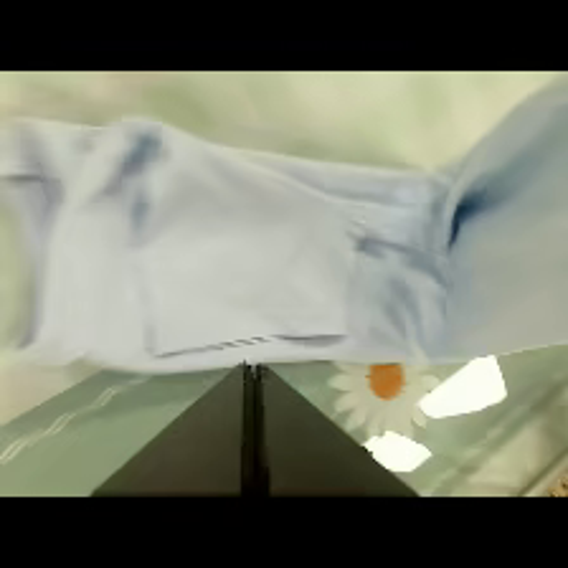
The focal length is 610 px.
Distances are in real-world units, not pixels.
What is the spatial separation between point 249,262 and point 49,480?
21.0cm

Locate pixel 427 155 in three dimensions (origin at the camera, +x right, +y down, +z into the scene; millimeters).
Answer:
(147, -125, 551)

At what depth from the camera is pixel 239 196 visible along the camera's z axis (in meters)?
0.468

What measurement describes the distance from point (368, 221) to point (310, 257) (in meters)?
0.066

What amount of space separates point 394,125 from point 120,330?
0.296 metres

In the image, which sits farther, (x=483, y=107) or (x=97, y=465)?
(x=483, y=107)

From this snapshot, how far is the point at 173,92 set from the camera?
442 millimetres

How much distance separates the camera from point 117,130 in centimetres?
42.4

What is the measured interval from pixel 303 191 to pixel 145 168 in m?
0.130

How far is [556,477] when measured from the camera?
619 mm

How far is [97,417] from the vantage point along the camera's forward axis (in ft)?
1.383

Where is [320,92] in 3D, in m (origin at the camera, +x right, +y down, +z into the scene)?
(0.046, -0.165, 0.498)

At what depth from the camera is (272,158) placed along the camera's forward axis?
48.0cm

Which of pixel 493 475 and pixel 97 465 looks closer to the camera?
pixel 97 465

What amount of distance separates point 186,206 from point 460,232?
265mm

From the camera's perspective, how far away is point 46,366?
1.335 ft

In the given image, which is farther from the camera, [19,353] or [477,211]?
[477,211]

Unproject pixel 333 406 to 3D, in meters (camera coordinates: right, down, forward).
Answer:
(0.057, 0.094, 0.505)

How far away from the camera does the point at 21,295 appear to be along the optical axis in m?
0.399

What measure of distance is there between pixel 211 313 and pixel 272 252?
0.230 ft

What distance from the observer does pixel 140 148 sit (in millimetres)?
432
